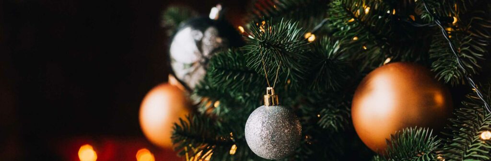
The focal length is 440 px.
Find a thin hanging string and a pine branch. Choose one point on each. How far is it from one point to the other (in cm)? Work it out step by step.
Thin hanging string: at (266, 73), depth ~ 37.0 cm
Pine branch: at (279, 51), depth ~ 34.8 cm
Offset in the image plane ~ 1.9 cm
Depth offset = 37.0 - 34.8 = 2.2 cm
Total distance = sqrt(offset in the image plane**2 + depth offset**2) = sqrt(1.9**2 + 2.2**2) = 2.9 cm
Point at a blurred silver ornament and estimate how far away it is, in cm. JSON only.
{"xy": [200, 45], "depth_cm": 49.4}
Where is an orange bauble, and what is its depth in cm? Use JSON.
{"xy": [398, 102], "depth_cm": 35.3}
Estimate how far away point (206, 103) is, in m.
0.494
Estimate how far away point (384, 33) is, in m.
0.375
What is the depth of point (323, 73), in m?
0.386
